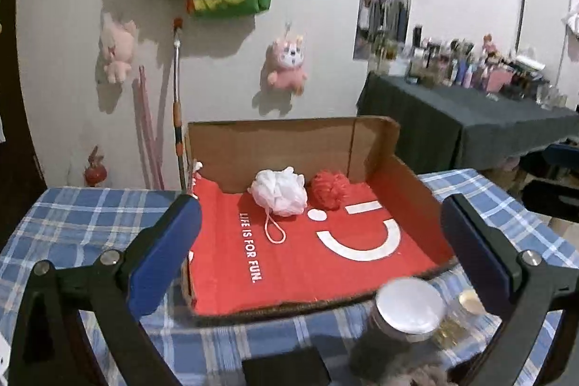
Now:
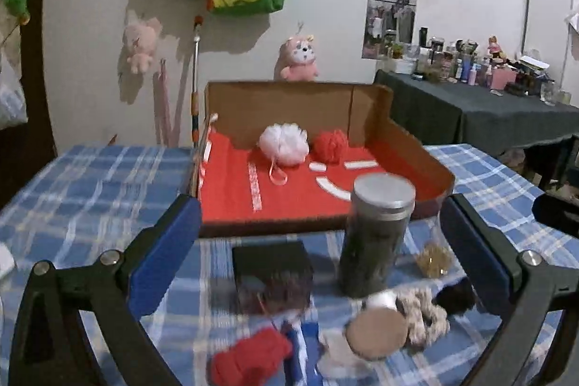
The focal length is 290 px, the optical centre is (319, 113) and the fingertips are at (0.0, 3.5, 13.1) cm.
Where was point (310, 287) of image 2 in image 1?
out of view
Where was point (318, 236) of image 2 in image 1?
[326, 316]
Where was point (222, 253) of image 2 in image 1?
[226, 343]
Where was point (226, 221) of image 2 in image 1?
[225, 312]
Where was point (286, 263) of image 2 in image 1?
[301, 374]
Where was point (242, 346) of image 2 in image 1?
out of view
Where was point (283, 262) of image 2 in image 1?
[298, 373]
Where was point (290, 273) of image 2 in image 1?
out of view
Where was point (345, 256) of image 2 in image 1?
[360, 350]
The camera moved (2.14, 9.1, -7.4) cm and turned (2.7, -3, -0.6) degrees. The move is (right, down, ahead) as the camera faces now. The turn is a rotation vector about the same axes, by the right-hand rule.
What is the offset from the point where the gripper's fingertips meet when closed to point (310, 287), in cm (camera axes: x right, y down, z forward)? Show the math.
Match in image 1: out of view, so can't triangulate
Depth ≈ 23.0 cm
Right of the camera ≈ -0.9 cm
Down from the camera ≈ 15.8 cm
Offset = (right, down, depth) - fingertips = (-0.9, 15.8, 23.0) - (0.0, 3.5, 13.1) = (-0.9, 12.3, 9.9) cm
Is that point where the fingertips would close? no
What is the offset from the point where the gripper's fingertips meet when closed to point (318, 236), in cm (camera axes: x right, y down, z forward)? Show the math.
Match in image 1: (326, 316)
Lens distortion: too large to triangulate
Depth ≈ 33.4 cm
Right of the camera ≈ -0.2 cm
Down from the camera ≈ 15.1 cm
Offset = (right, down, depth) - fingertips = (-0.2, 15.1, 33.4) - (0.0, 3.5, 13.1) = (-0.2, 11.6, 20.3) cm
Is that point where the fingertips would close? no
